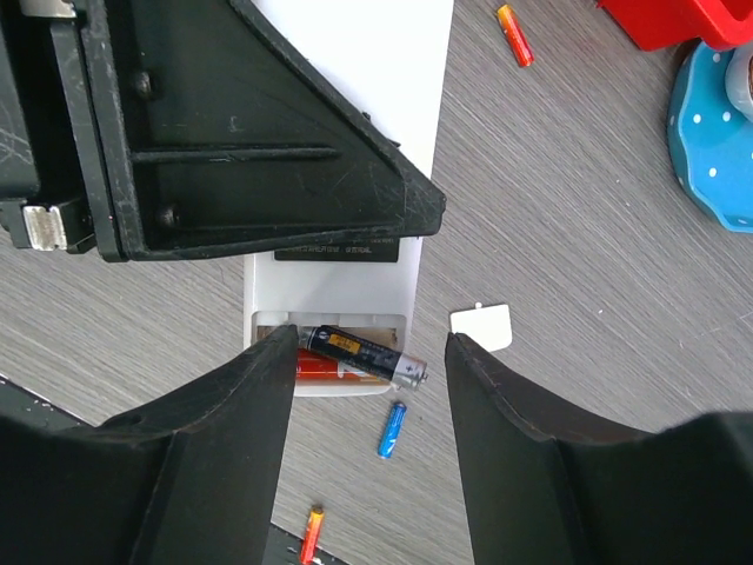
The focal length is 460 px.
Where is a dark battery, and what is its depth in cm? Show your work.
Location: (388, 364)
Endpoints: (300, 329), (425, 378)
Size in pixels = √((425 - 300)² + (378 - 329)²) = 134 px
Physical size ≈ 4.3 cm
Depth = focal length · physical size / size in pixels = 460 · 4.3 / 134 = 14.8 cm
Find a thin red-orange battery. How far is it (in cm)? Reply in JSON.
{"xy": [508, 20], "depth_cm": 31.6}
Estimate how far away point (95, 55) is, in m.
0.09
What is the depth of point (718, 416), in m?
0.04
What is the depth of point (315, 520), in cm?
34.4
